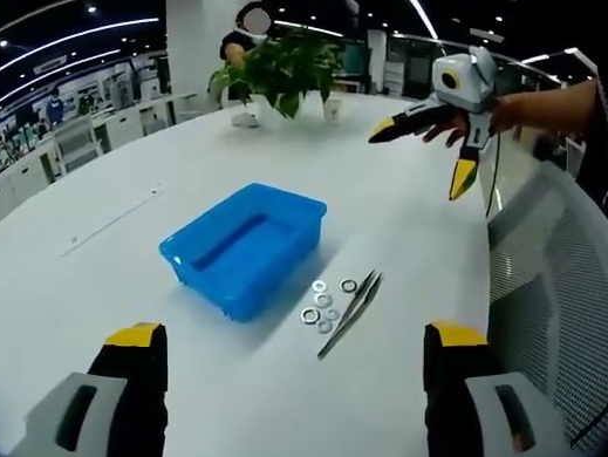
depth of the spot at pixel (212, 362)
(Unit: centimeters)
18.8 cm

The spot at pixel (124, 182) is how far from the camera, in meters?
0.483 m

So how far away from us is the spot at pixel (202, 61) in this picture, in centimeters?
245.2 cm

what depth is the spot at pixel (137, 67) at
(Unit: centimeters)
329.9 cm

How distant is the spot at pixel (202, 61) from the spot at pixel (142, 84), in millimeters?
1133 mm

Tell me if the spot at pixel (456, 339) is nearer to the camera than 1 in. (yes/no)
no

